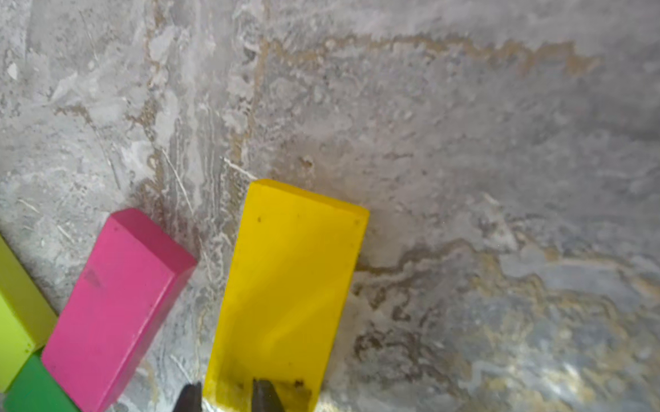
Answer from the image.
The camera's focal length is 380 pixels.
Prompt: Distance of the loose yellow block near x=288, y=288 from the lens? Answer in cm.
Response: 10.0 centimeters

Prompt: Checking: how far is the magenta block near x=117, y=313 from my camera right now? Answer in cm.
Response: 10.8 centimeters

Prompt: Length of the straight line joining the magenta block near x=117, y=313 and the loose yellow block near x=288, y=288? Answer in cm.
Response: 5.6 centimeters

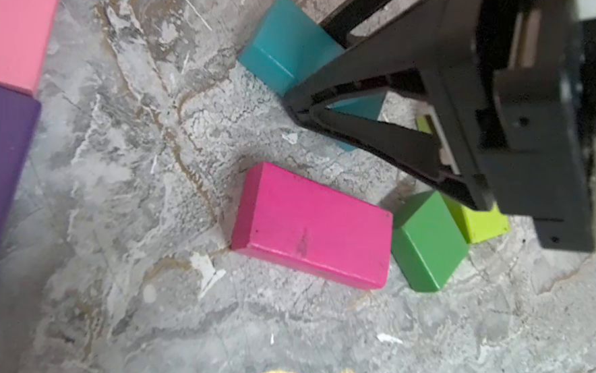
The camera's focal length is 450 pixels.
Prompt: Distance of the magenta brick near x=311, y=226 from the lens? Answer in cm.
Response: 15.9 centimeters

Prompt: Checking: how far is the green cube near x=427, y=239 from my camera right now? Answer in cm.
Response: 18.9 centimeters

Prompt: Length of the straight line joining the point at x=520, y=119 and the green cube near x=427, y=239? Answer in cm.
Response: 10.2 centimeters

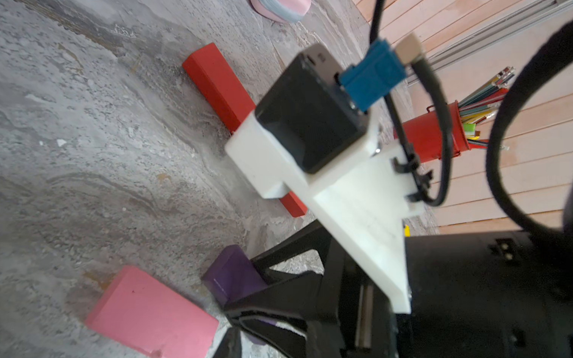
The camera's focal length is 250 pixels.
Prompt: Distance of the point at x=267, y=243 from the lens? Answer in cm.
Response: 20.6 centimeters

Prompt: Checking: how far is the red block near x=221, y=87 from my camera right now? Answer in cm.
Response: 18.8 centimeters

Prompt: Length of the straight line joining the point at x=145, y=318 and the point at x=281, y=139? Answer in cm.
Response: 10.4 centimeters

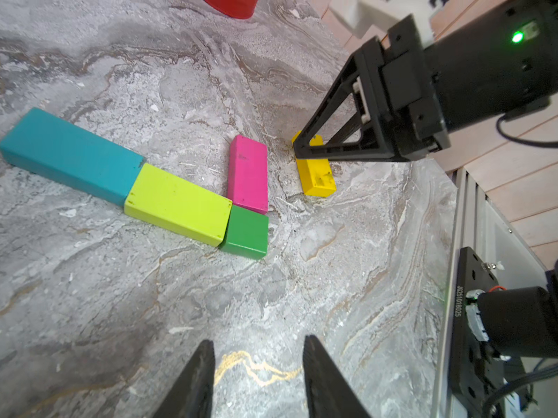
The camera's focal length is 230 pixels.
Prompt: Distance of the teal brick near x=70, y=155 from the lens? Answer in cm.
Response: 11.6 centimeters

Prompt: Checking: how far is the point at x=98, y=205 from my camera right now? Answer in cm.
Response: 12.7 centimeters

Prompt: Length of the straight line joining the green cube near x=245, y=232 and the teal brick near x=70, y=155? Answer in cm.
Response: 10.5 centimeters

